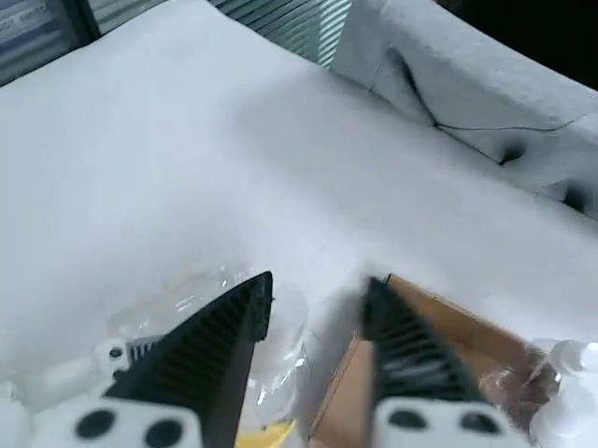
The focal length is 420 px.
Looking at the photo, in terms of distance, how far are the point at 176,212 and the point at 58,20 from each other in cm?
37.2

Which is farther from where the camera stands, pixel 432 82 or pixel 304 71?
pixel 304 71

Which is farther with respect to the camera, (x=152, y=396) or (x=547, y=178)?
(x=547, y=178)

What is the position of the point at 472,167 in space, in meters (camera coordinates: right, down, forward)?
(0.188, -0.064, 0.481)

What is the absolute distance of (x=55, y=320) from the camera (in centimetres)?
39.1

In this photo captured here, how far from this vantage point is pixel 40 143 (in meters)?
0.503

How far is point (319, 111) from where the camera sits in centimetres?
53.3

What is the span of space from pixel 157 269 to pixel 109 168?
5.84 inches

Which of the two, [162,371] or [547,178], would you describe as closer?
[162,371]

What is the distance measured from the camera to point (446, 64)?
0.349 meters

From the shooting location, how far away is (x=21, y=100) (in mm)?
540

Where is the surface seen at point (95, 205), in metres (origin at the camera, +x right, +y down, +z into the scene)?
(-0.228, -0.020, 0.457)

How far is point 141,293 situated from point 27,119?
0.296 meters

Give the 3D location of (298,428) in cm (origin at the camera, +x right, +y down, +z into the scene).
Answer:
(-0.7, 16.8, 34.7)

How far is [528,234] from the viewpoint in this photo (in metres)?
0.443

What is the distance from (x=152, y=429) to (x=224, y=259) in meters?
0.360

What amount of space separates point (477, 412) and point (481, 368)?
32.9cm

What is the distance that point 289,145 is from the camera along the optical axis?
505 mm

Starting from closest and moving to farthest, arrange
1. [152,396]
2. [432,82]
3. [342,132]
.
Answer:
[152,396] < [432,82] < [342,132]

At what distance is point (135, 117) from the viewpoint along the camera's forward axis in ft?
1.727

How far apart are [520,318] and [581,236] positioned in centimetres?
12.4

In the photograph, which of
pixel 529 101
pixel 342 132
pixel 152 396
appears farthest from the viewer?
pixel 342 132

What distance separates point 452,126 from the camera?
1.540 ft
